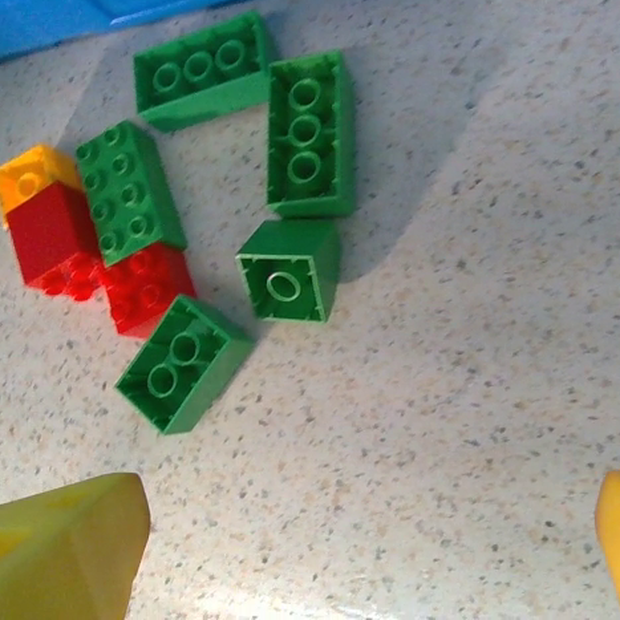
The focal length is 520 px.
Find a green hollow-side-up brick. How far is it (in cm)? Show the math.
Pixel: (182, 368)
Opposite edges: (148, 418), (221, 314)
Size in pixels = sqrt((221 - 148)^2 + (418 - 314)^2) = 127 px
Physical size: about 5.0 cm
Depth = focal length * physical size / size in pixels = 520 * 5.0 / 127 = 20.5 cm
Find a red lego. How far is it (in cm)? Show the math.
Pixel: (52, 231)
Opposite edges: (41, 191), (70, 296)
Size in pixels = sqrt((70 - 41)^2 + (296 - 191)^2) = 109 px
Physical size: about 4.8 cm
Depth = focal length * physical size / size in pixels = 520 * 4.8 / 109 = 22.9 cm
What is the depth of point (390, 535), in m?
0.197
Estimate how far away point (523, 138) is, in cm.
20.7
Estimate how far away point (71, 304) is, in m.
0.254
